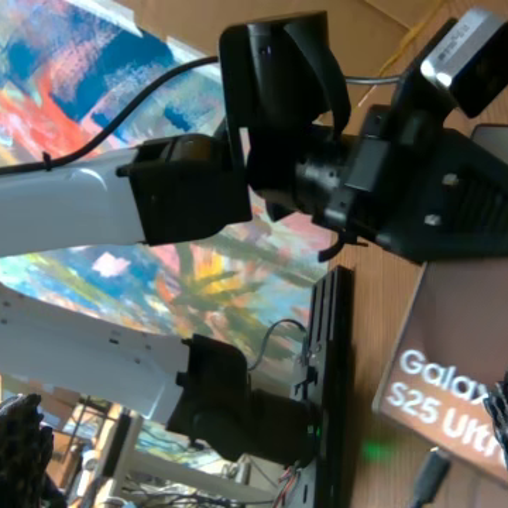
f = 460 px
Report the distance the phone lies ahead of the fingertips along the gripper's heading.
10.1 centimeters.

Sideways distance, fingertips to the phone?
11.1 centimeters to the right.

